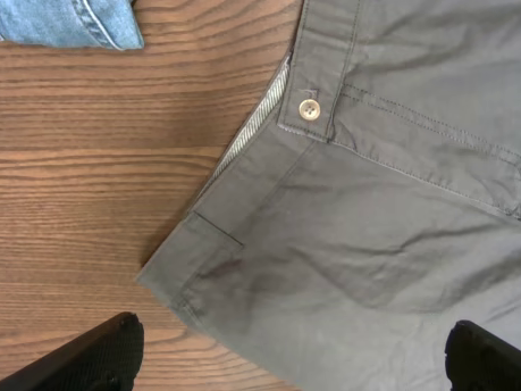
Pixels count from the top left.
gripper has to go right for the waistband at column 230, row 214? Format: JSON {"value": false}
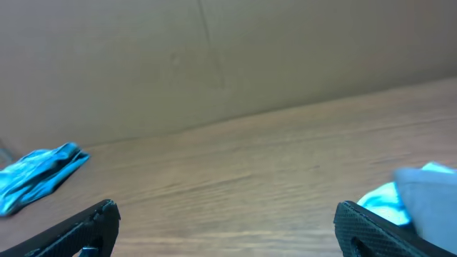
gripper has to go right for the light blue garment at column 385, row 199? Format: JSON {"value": true}
